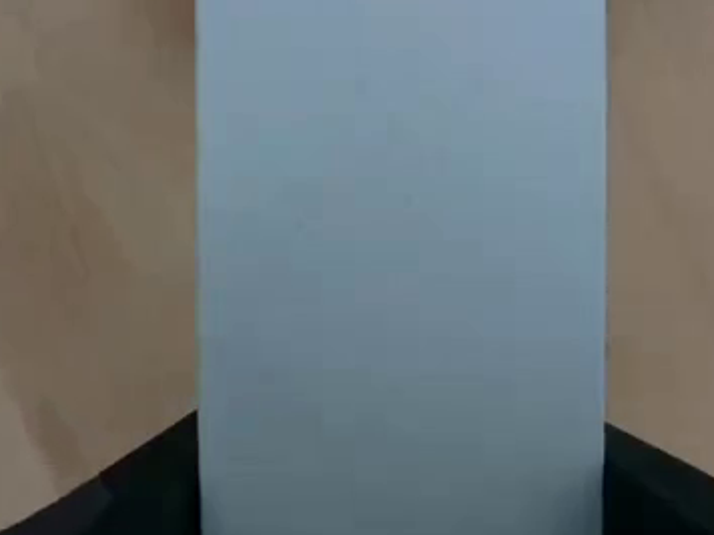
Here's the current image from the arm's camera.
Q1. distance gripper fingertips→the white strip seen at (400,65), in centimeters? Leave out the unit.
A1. 5.7

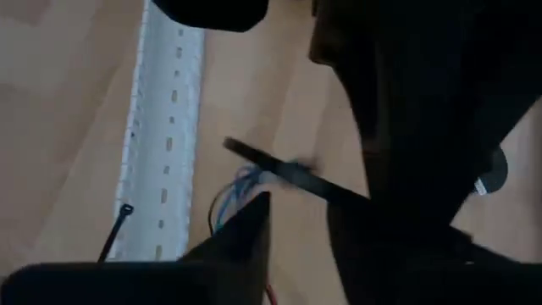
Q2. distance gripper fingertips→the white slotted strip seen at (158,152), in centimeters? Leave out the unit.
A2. 19.4

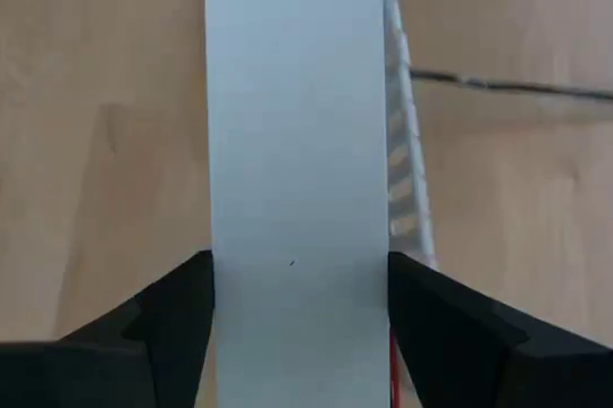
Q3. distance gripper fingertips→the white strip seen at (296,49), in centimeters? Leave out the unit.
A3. 6.3

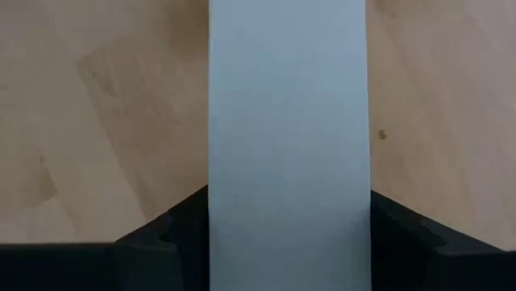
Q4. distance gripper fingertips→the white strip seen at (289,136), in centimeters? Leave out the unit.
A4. 3.4

